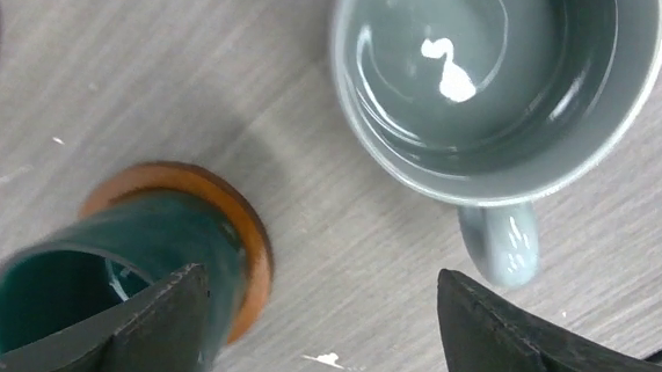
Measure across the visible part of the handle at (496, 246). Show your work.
Real size ~ 2.3 cm
Endpoints: (467, 249), (537, 243)
Size in pixels = sqrt((537 - 467)**2 + (249 - 243)**2) = 70 px
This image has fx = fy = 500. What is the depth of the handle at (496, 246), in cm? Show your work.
Depth = focal length * real size / size in pixels = 500 * 2.3 / 70 = 16.4 cm
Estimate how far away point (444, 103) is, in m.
0.23
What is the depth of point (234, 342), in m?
0.28
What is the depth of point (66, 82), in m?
0.25
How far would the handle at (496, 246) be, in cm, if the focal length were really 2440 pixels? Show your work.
Depth = focal length * real size / size in pixels = 2440 * 2.3 / 70 = 80.2 cm
